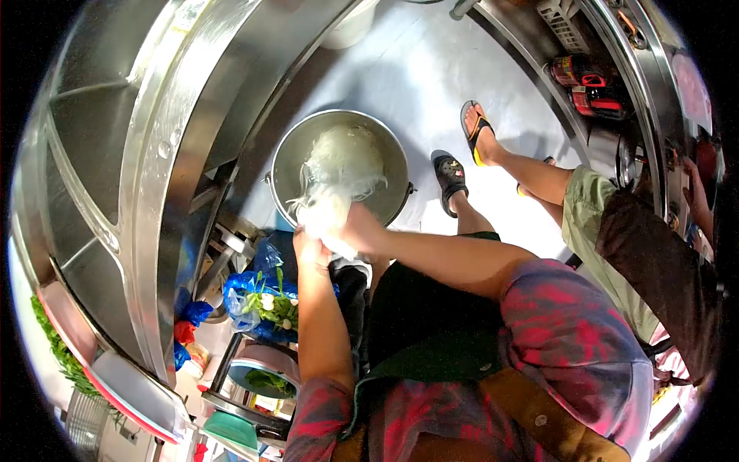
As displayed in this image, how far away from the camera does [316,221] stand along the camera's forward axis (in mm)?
376

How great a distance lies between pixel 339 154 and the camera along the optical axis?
0.73 m

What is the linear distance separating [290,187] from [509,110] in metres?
0.88

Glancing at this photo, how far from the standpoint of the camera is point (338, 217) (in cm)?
35.7

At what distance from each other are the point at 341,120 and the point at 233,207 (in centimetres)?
58.3

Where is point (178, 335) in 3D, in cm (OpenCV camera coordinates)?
(-54.4, 28.0, 44.9)

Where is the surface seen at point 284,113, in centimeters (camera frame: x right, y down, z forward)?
(-35.2, -48.3, 80.9)

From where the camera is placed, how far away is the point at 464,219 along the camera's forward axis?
75.5 cm

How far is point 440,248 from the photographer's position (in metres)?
0.33

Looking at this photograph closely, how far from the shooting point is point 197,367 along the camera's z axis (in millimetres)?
1341

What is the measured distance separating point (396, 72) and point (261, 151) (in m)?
0.62

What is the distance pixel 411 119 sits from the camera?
777 mm

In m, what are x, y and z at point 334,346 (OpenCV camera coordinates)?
(-0.063, 0.189, 0.366)

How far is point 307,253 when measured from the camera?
0.40 meters

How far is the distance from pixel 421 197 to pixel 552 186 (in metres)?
0.53

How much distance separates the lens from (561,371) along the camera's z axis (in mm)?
109

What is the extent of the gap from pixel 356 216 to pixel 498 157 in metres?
0.63

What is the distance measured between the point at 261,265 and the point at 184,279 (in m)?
0.25
